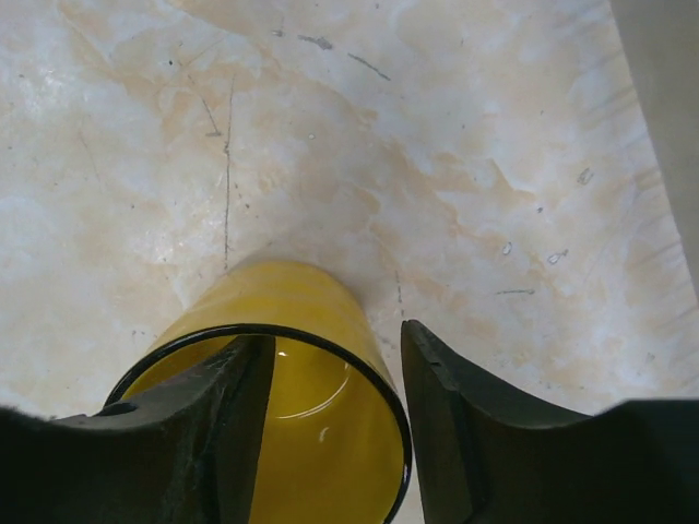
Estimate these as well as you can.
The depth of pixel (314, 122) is 7.0 inches.
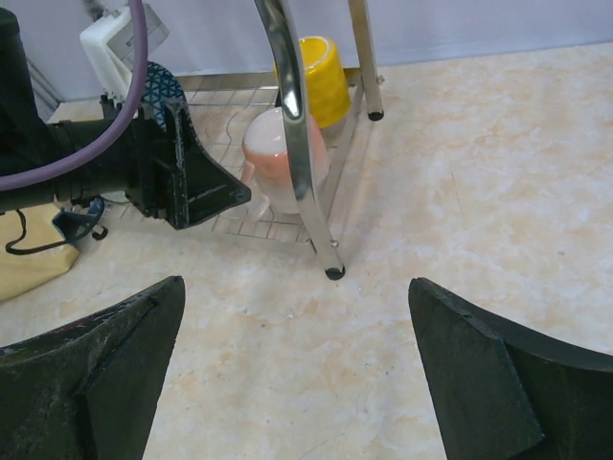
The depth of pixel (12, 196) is 9.4 inches.
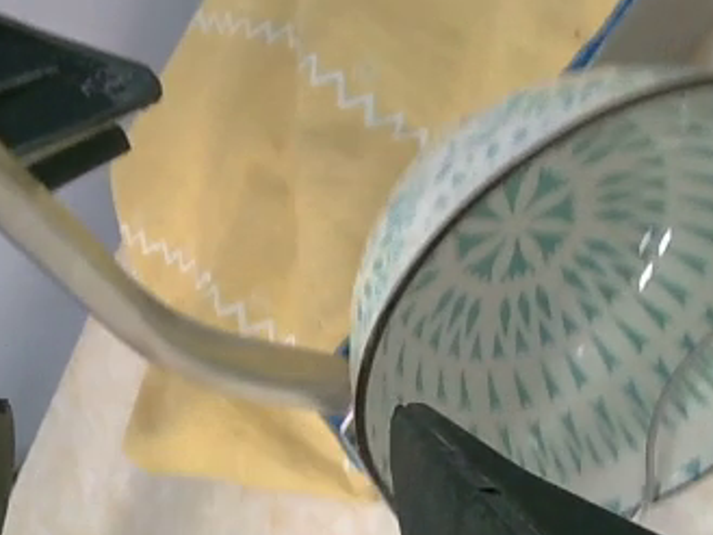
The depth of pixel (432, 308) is 8.8 inches.
